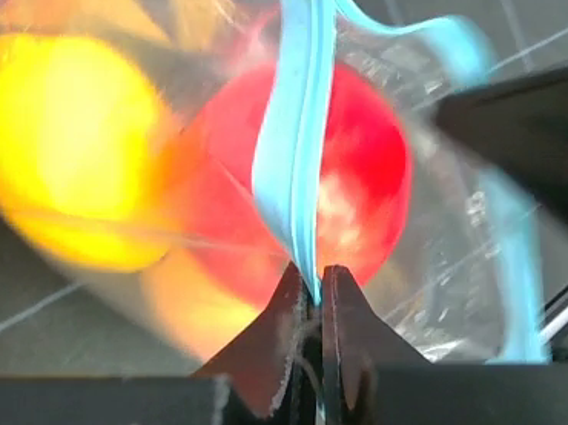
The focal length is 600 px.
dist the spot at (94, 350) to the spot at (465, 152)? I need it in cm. 20.4
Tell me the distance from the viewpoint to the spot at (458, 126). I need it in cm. 20.1
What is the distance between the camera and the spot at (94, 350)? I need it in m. 0.302
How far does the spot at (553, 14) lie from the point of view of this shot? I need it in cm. 45.4
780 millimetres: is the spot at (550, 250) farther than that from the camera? No
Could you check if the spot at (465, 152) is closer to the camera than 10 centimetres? No
